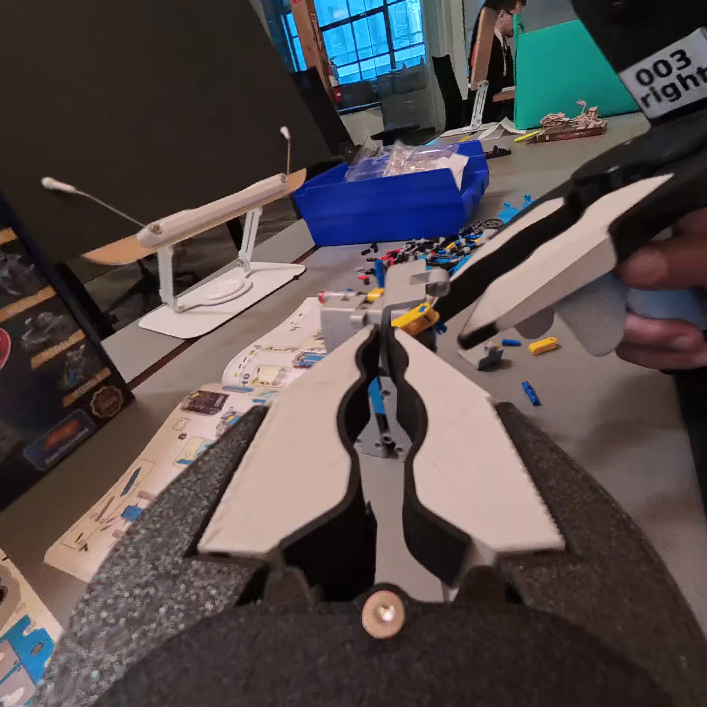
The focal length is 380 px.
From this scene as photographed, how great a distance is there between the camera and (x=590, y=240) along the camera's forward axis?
0.135m

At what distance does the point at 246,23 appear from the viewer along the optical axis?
1.848 ft

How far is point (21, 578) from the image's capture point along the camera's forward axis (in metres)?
0.266

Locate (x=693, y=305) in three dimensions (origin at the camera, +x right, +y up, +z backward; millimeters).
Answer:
(171, 24, -175)

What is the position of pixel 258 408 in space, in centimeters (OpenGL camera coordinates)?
(-2.2, -1.4, -9.6)

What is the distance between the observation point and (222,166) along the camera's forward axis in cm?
50.4

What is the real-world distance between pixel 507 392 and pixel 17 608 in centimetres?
34.7

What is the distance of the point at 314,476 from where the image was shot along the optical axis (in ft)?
0.250

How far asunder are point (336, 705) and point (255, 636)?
0.013m

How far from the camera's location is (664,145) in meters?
0.158

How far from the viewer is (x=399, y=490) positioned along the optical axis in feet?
0.789

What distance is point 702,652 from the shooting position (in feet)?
0.149

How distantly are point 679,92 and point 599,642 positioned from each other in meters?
0.235

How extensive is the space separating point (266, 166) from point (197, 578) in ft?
1.865

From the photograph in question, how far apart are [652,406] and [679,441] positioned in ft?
0.104

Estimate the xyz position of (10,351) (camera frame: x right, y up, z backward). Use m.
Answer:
(-0.259, 0.000, -0.324)

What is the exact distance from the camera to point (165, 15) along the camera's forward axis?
1.618 ft
